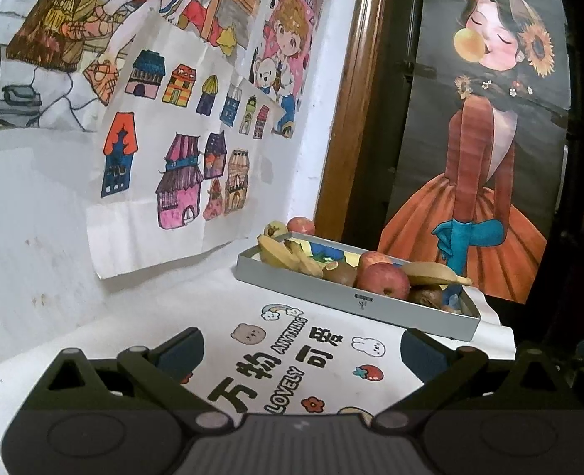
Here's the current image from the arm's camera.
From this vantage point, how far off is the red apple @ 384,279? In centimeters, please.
About 38.2 centimeters.
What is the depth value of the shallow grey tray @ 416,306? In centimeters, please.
The shallow grey tray @ 416,306 sits about 35.9 centimeters away.
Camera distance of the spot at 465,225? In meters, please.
0.866 meters.
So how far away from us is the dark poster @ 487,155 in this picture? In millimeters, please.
Maybe 809 millimeters.
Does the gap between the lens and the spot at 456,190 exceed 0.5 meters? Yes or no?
Yes
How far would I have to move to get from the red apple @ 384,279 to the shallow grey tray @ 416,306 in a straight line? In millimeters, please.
I'd say 55 millimeters.
